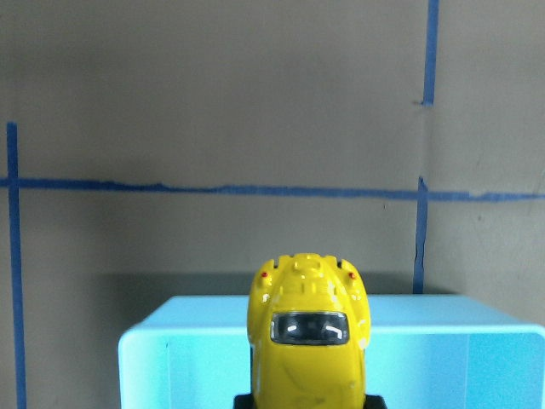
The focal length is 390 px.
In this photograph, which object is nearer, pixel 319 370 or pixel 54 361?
pixel 319 370

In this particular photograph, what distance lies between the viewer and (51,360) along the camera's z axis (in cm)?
39.4

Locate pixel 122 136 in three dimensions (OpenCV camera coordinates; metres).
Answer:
(-0.143, -0.063, 0.373)

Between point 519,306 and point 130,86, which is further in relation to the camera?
point 519,306

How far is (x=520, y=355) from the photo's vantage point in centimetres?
32.5

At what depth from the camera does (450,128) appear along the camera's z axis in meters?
0.38

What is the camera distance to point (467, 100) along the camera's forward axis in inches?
14.77

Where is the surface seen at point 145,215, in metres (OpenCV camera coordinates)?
(-0.124, 0.012, 0.381)

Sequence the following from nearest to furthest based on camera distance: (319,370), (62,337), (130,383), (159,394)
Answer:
(319,370) → (130,383) → (159,394) → (62,337)

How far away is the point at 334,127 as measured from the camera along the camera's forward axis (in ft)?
1.23

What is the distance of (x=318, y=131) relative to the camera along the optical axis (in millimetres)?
375

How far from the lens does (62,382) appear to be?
397 mm

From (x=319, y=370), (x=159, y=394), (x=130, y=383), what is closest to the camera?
(x=319, y=370)

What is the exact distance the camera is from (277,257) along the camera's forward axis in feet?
1.27

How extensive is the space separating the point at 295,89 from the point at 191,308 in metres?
0.22

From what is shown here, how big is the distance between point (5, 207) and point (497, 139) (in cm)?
47.9

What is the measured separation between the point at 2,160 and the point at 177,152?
166 mm

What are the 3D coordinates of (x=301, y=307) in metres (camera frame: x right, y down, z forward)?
(0.010, 0.036, 0.135)

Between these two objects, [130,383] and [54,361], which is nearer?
[130,383]

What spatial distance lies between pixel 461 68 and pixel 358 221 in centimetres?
17.4

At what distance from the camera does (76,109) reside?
0.37 m

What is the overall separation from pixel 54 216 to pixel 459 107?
15.85 inches

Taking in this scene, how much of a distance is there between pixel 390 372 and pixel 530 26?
363 millimetres
